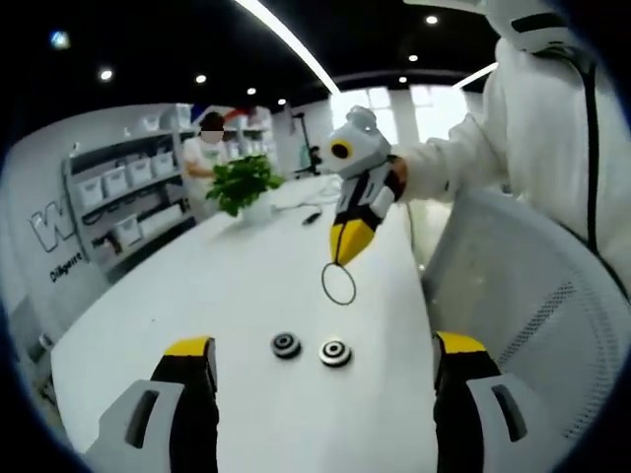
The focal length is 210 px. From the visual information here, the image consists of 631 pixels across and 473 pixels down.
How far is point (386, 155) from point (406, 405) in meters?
0.30

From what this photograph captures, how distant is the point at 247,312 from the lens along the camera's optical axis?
0.37 metres

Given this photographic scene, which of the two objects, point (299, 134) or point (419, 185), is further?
point (299, 134)

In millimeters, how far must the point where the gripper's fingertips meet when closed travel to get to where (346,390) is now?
154

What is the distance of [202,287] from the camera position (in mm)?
487

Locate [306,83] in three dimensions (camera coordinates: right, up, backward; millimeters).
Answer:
(-363, 3794, -3995)

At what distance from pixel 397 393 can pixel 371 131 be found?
31.4cm

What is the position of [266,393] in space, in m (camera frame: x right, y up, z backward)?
(-0.071, -0.199, -0.212)

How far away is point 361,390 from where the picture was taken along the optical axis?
0.20 meters

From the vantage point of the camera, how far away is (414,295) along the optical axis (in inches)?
13.07

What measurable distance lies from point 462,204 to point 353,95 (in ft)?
18.30

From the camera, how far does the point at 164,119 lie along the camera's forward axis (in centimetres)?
180.3

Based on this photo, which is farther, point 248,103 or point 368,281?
point 248,103

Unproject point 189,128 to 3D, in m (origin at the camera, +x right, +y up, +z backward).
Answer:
(-1.714, 1.465, -2.048)

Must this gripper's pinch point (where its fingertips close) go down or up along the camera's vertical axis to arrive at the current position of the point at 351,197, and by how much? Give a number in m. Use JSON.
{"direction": "up", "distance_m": 0.112}

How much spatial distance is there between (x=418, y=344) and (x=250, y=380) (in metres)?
0.24

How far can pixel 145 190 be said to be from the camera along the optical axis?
6.347 ft

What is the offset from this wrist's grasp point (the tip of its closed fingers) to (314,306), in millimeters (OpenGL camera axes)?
(-16, -60, -246)

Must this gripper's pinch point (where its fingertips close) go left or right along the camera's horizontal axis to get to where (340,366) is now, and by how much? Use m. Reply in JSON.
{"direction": "right", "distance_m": 0.022}

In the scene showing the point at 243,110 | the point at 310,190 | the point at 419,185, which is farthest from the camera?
the point at 243,110

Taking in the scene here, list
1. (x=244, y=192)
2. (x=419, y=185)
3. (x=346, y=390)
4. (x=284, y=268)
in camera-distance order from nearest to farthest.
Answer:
(x=346, y=390)
(x=419, y=185)
(x=284, y=268)
(x=244, y=192)

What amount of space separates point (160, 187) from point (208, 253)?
246.4cm

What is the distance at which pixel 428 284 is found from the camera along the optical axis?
0.36 m

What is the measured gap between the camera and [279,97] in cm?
445.0

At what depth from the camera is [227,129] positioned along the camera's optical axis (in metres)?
2.88

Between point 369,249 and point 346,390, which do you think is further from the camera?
point 369,249

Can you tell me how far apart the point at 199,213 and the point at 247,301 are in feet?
7.22
